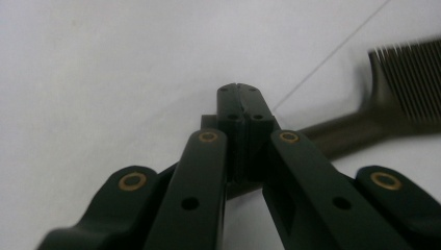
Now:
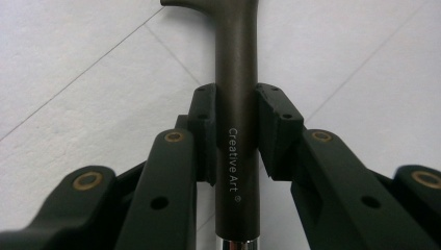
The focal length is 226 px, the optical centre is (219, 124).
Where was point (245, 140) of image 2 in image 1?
moved
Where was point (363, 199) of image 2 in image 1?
on the gripper
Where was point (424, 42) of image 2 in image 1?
out of view
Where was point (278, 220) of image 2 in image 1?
out of view
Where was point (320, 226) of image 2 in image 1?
on the gripper
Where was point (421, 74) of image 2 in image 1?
out of view
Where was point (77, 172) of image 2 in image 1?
on the gripper
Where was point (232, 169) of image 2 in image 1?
moved
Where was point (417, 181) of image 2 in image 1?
on the gripper
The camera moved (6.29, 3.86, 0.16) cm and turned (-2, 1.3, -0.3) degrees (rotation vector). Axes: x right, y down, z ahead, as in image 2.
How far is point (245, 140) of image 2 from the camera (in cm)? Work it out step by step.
In image 1: it moved, so can't triangulate
Depth ≈ 9.3 cm
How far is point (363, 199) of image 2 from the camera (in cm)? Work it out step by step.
In image 1: it moves with the camera, so can't triangulate
Depth ≈ 5.4 cm
